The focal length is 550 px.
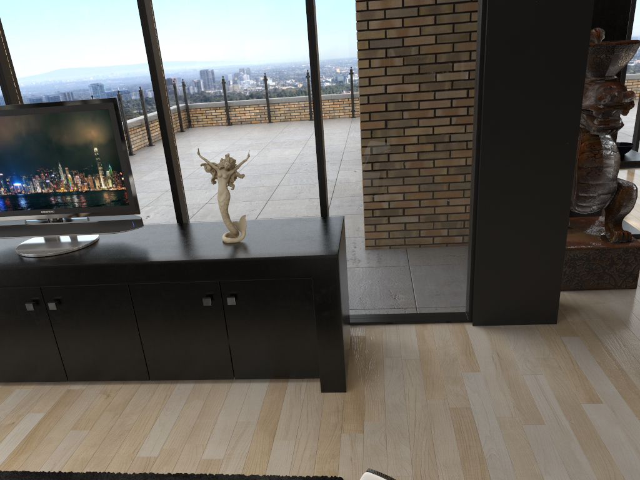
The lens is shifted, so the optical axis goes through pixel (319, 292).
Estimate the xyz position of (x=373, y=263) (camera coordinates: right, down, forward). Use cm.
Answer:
(32, -18, 332)

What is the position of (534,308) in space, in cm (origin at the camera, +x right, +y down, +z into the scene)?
(126, 9, 324)

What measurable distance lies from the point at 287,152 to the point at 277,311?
37.7 inches

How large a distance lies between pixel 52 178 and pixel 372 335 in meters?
1.93

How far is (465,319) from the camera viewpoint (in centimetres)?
337

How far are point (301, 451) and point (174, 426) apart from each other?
0.66 meters

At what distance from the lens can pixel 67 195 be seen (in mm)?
2795

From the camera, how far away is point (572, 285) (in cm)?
366

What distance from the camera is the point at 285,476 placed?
2234 millimetres

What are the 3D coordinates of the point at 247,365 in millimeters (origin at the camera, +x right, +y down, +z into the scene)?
(-378, 376, 2865)

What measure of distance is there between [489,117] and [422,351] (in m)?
1.29

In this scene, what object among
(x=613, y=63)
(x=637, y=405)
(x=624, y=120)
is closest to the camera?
(x=637, y=405)

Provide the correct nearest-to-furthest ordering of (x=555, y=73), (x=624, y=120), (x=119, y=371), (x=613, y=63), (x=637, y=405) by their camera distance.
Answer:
(x=637, y=405) → (x=555, y=73) → (x=119, y=371) → (x=613, y=63) → (x=624, y=120)

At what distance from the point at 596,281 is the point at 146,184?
9.58 feet

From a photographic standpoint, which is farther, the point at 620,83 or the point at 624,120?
the point at 624,120

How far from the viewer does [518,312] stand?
10.7 feet

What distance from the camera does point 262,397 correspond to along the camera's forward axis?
2.79 metres

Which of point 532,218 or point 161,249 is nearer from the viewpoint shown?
point 161,249

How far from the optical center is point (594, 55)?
327 cm

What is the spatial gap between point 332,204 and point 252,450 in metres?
1.48

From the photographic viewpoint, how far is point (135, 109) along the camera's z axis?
3069mm

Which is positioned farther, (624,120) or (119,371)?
(624,120)

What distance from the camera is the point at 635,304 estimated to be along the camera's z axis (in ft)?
11.3
